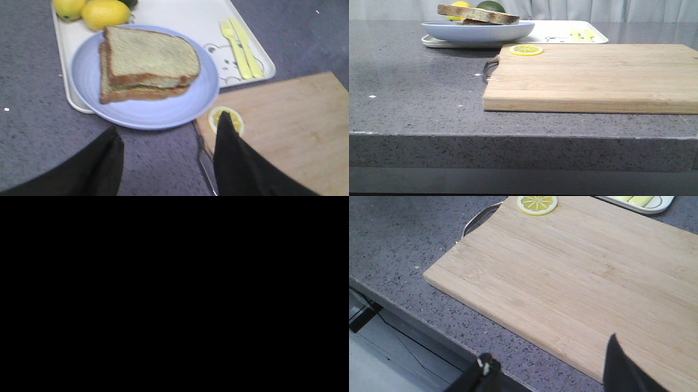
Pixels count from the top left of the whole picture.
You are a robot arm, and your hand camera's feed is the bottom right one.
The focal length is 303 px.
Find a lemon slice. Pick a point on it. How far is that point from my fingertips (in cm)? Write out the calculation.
Where the fingertips would meet: pixel (552, 373), depth ≈ 11.7 cm
Lemon slice: pixel (537, 201), depth ≈ 43.4 cm
Forward = object depth − fingertip depth = 43.4 − 11.7 = 31.7 cm
Right of the fingertips ≈ -1.2 cm
Down from the fingertips ≈ -15.9 cm
Distance = √(forward² + right² + down²) = √(31.7² + (-1.2)² + (-15.9)²) = 35.5 cm
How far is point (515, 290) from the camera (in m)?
0.35
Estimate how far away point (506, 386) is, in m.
0.33
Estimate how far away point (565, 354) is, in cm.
30.3
